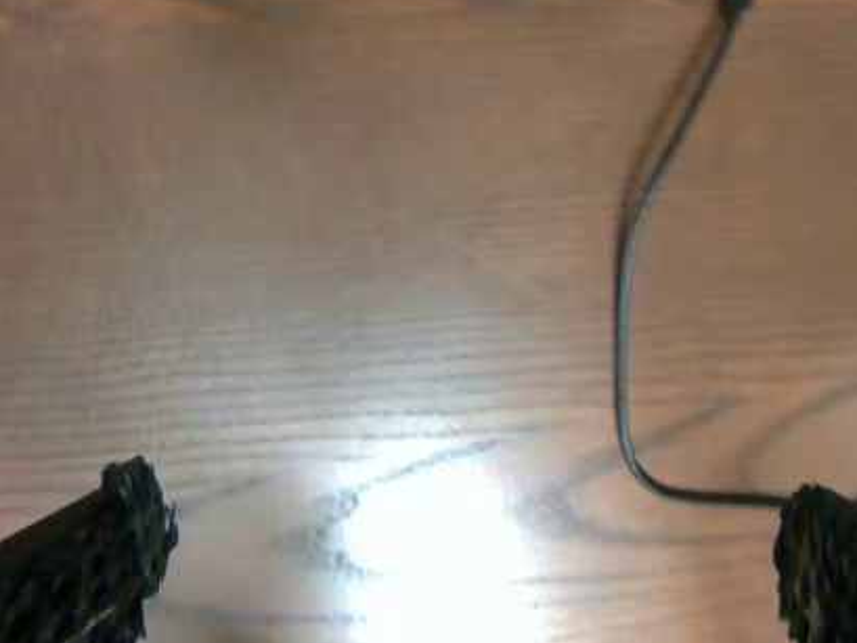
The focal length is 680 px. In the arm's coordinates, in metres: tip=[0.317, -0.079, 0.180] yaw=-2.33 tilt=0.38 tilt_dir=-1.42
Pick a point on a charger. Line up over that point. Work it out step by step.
Charger: at (623, 304)
Spot straight below the gripper: (359, 294)
Error right in the picture: about 0.115 m
Error up in the picture: about -0.008 m
Picture right, in the arm's axes = (cos(yaw), sin(yaw)) = (cos(-2.33), sin(-2.33)) = (-0.688, -0.725)
Picture up, in the arm's axes = (-sin(yaw), cos(yaw)) = (0.725, -0.688)
Move = error right * picture right + error up * picture up = 0.115 * (-0.688, -0.725) + (-0.008) * (0.725, -0.688) = (-0.085, -0.078) m
Target = tip + move = (0.317, -0.079) + (-0.085, -0.078) = (0.232, -0.157) m
Distance to move = sqrt((-0.085)^2 + (-0.078)^2) = 0.115 m
Lined up before the move (within 0.02 m)? 0.115 >= 0.02, so no
